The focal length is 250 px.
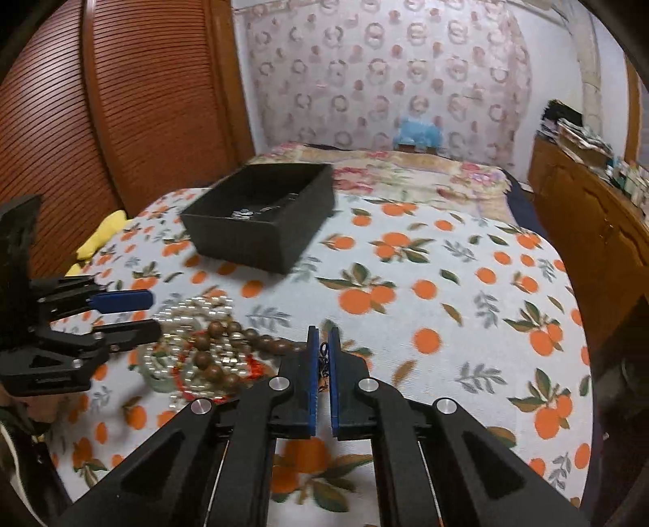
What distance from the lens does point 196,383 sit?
0.149m

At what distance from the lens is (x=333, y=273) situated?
21.9 centimetres

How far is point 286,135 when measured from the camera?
6.651 feet

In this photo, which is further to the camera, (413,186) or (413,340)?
(413,186)

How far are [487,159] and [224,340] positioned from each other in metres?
2.113

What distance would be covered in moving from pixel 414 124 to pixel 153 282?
201.0 cm

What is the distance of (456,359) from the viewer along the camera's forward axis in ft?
0.481

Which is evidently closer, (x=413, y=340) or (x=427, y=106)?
(x=413, y=340)

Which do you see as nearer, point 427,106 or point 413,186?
point 413,186

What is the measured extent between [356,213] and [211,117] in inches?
48.02

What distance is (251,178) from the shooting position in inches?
12.17

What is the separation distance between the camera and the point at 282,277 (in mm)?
223

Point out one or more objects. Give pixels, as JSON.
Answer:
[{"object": "wooden slatted door", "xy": [121, 101]}, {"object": "yellow cloth", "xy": [101, 235]}]

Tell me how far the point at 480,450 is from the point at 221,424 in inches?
3.02

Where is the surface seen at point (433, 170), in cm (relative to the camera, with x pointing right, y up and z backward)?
(54.0, 50.2, -106.7)

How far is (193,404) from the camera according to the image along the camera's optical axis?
6.3 centimetres

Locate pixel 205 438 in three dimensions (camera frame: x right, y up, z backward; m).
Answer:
(-0.033, -0.046, -0.053)

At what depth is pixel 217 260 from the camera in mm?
252
